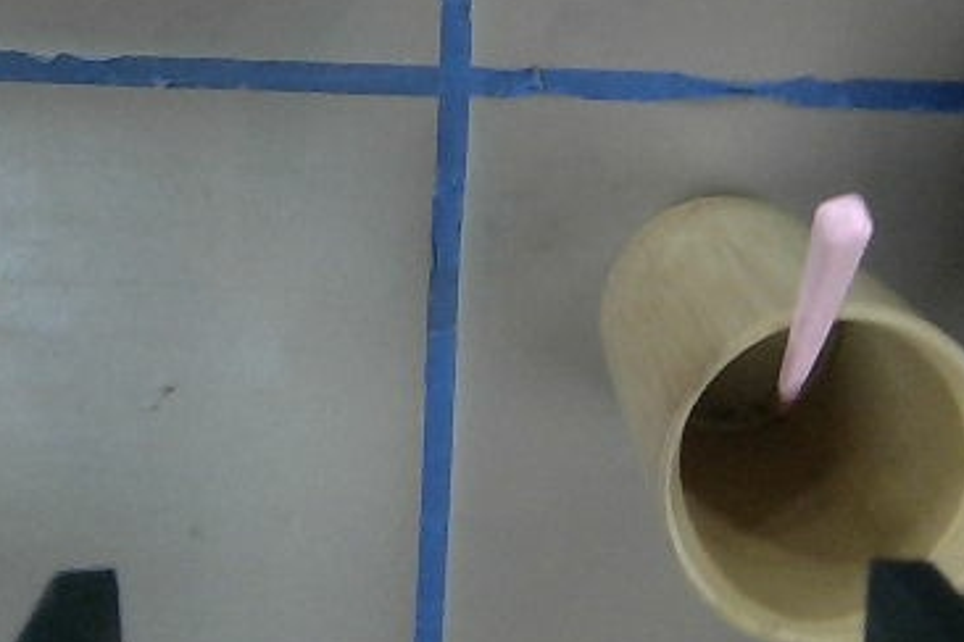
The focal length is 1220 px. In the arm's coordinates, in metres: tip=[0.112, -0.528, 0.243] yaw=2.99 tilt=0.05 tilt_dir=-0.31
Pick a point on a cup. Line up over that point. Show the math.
Cup: at (891, 461)
Going straight down, the gripper lands at: (468, 265)
Gap right in the picture ≈ 0.110 m
Gap up in the picture ≈ -0.039 m
Picture right, in the arm's axes = (cos(yaw), sin(yaw)) = (cos(2.99), sin(2.99)) = (-0.989, 0.151)
Picture up, in the arm's axes = (-sin(yaw), cos(yaw)) = (-0.151, -0.989)
Move = gap right * picture right + gap up * picture up = 0.110 * (-0.989, 0.151) + (-0.039) * (-0.151, -0.989) = (-0.103, 0.055) m
Target = tip + move = (0.112, -0.528) + (-0.103, 0.055) = (0.009, -0.473) m
Length of the move = sqrt((-0.103)^2 + 0.055^2) = 0.117 m
Lined up before the move (within 0.02 m)? 0.117 >= 0.02, so no
